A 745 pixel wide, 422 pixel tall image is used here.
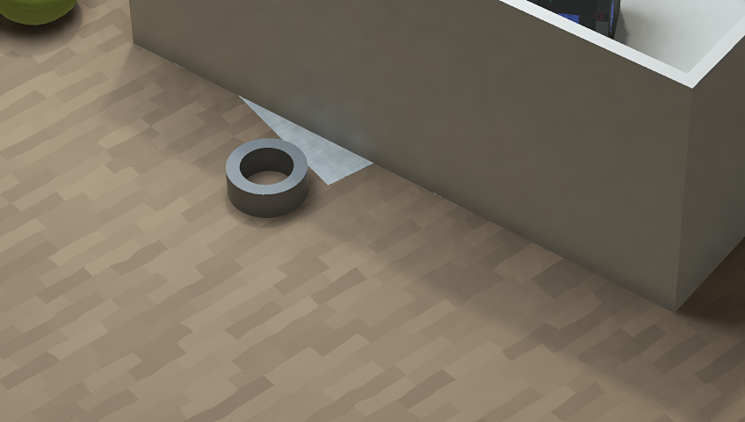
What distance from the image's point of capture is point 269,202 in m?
1.674

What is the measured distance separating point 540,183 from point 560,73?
8.9 centimetres

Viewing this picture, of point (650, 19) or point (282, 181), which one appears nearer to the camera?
point (282, 181)

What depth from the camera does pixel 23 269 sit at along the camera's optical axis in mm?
1656

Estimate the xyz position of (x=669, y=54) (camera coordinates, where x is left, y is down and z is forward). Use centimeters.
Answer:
(-18.3, -9.6, 177.5)

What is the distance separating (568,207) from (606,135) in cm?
7.1

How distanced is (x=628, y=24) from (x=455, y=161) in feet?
0.638

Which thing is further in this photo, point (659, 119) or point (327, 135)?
point (327, 135)

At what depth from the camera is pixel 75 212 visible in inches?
66.49

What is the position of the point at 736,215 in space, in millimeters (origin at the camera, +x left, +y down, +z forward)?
(-208, 3, 1638)

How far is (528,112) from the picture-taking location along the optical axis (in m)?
1.597

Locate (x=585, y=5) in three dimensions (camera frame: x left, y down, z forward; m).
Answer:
(-0.128, -0.123, 1.724)

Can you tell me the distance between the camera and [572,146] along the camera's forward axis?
5.219 feet

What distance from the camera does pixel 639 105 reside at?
1537 millimetres

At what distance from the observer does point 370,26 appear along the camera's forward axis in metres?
1.640

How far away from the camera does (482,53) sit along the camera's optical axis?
1.592 m

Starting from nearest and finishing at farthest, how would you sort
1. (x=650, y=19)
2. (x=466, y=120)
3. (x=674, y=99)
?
(x=674, y=99)
(x=466, y=120)
(x=650, y=19)

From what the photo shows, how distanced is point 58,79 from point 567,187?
0.350m

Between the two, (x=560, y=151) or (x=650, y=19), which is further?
(x=650, y=19)

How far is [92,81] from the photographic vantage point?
177.2 cm

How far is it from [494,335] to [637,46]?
26.0 centimetres

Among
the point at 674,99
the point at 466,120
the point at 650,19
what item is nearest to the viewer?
the point at 674,99

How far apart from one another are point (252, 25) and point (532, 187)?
204mm
